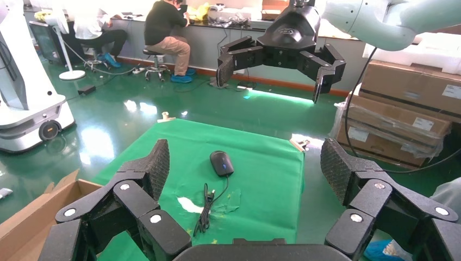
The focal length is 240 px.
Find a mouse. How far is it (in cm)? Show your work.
Position in the image: (221, 163)
Endpoints: (217, 150), (226, 176)
Span in the image = sqrt((226 - 217)**2 + (176 - 150)**2) = 28 px
True span ~ 8.9 cm
Depth = focal length * true span / span in the image = 240 * 8.9 / 28 = 76.3 cm
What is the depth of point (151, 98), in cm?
298.2
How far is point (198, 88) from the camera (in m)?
3.236
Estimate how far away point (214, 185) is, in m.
0.689
